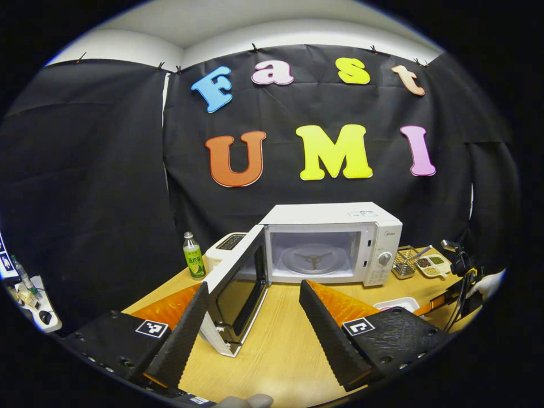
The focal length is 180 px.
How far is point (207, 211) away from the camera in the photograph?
835 mm

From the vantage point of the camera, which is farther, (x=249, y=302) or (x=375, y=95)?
(x=375, y=95)

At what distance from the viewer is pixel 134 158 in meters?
0.646

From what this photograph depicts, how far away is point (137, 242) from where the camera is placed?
2.224ft

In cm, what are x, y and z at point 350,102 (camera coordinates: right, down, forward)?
(39.5, -55.9, 69.7)

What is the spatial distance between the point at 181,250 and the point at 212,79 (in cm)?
110.8

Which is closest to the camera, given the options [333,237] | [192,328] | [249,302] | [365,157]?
[192,328]

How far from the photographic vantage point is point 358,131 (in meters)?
0.719

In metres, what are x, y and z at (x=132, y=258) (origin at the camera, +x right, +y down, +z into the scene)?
(-0.671, 0.302, 0.647)

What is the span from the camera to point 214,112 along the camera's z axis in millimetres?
781

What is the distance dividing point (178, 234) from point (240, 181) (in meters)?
0.464

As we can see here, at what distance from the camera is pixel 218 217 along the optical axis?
2.743 feet

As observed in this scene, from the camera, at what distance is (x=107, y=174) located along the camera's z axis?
1.782 feet

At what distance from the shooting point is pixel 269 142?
2.600 ft

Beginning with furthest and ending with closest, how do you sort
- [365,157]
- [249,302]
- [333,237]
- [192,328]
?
[365,157]
[333,237]
[249,302]
[192,328]

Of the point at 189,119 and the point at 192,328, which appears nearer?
the point at 192,328

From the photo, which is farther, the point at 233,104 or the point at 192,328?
the point at 233,104

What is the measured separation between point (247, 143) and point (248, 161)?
0.329 feet

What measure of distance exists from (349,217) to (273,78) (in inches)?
33.07

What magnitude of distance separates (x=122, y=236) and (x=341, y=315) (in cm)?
90.6

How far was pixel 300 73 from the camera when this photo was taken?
2.294ft

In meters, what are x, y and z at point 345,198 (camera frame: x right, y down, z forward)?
(0.337, -0.031, 0.781)

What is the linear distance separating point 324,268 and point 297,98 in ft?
2.759
